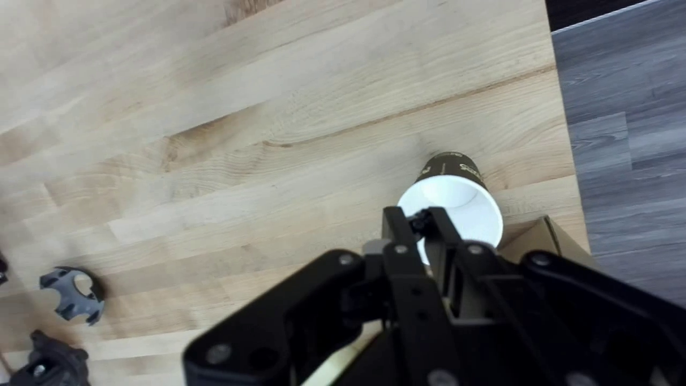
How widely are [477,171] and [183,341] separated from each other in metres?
0.555

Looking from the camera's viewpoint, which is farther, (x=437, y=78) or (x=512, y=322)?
(x=437, y=78)

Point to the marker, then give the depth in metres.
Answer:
(422, 224), 0.165 metres

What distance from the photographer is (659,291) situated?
4.387 feet

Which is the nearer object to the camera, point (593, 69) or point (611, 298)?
point (611, 298)

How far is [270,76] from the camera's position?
434 mm

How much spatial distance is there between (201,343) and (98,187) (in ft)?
1.924

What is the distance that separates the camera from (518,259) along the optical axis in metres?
0.389

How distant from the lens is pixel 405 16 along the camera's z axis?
37.5 cm

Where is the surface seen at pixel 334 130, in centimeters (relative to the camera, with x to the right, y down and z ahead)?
(-1.2, -7.2, 44.0)

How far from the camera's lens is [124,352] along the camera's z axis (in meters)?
0.713

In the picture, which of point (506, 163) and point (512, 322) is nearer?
point (512, 322)

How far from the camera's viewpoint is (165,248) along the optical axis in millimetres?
584

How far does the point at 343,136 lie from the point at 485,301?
35.2cm

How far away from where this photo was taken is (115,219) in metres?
0.588

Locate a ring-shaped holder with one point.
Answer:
(75,295)

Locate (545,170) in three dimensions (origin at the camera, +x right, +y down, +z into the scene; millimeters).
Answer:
(203, -24, 400)

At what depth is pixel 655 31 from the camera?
1042 millimetres

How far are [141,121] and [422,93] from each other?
35.5 cm
